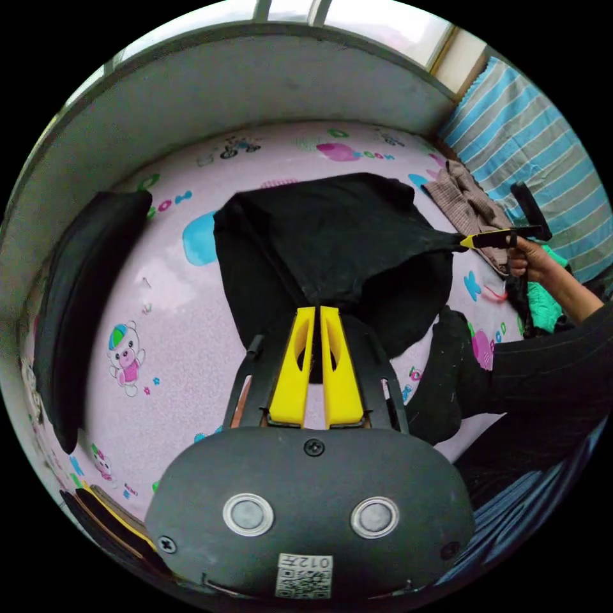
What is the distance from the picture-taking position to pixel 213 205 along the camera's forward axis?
0.299m

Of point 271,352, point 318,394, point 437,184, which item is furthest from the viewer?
point 437,184

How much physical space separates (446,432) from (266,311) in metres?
0.354

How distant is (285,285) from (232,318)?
96 millimetres

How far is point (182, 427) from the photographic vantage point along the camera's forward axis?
205 millimetres

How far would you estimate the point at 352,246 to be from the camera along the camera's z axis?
1.003 ft

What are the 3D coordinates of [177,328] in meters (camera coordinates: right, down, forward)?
(-0.207, 0.027, 0.241)

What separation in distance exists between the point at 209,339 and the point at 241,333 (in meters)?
0.051

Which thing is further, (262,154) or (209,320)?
(262,154)

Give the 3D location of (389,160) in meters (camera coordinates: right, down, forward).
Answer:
(0.267, -0.496, 0.430)

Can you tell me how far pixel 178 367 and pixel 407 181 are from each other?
0.723 metres

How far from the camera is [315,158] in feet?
1.220

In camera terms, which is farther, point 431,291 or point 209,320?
point 431,291

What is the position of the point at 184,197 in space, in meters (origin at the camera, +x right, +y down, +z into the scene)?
(-0.275, -0.254, 0.297)

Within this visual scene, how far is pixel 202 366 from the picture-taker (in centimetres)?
23.5

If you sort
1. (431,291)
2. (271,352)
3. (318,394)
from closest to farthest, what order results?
(271,352) → (318,394) → (431,291)

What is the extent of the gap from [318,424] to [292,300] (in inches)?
7.61

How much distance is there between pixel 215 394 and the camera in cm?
22.9

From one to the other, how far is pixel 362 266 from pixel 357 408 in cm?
26.4

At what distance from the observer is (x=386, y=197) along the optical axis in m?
0.354

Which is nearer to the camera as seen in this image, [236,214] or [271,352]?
[271,352]

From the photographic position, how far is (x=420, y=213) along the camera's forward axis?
36.4cm

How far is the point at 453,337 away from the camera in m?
0.246
